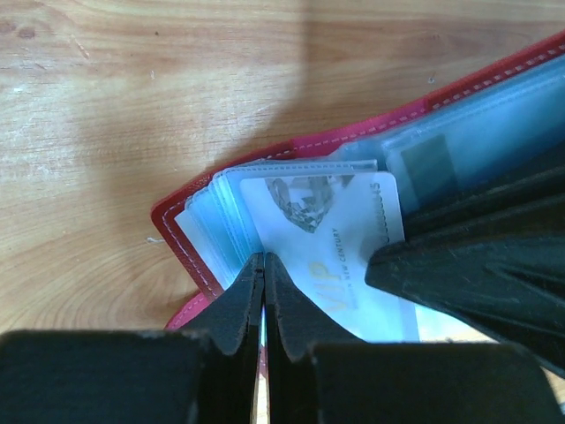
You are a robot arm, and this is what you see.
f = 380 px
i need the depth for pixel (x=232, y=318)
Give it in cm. Approximately 8.3 centimeters
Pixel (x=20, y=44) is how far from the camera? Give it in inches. Approximately 4.1 inches
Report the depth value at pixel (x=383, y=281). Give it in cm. Approximately 11.9 centimeters
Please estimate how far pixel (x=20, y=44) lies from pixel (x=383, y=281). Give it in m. Approximately 0.126 meters
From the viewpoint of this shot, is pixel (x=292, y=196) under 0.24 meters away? Yes
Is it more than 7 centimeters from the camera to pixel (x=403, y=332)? Yes
